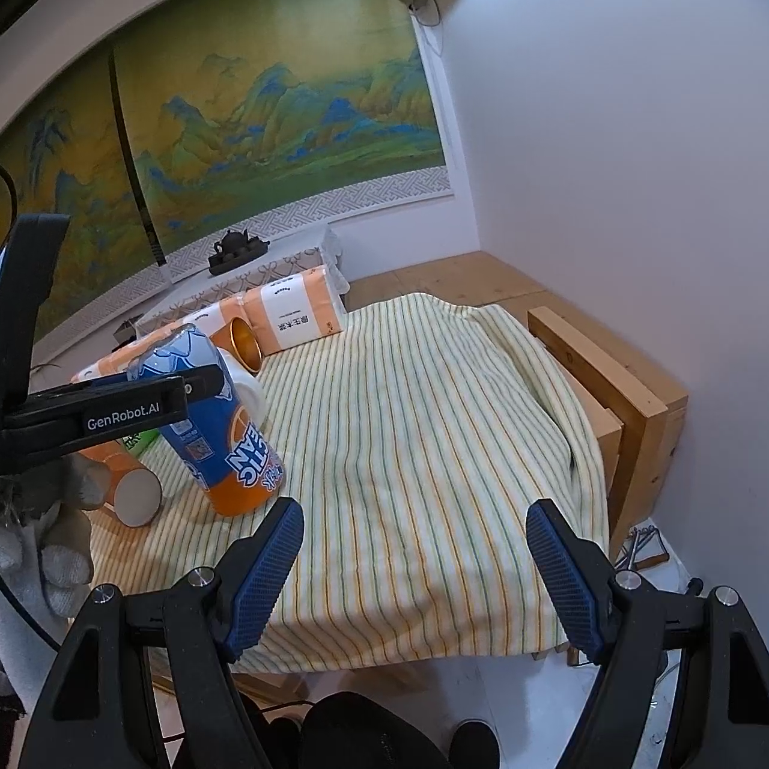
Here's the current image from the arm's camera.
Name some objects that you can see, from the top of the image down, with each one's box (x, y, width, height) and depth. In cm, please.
- black teapot: [208, 229, 62, 47]; 116.9 cm
- striped tablecloth: [92, 294, 515, 378]; 26.0 cm
- gold cup: [211, 317, 52, 59]; 41.4 cm
- orange cylindrical container: [82, 441, 80, 86]; 23.0 cm

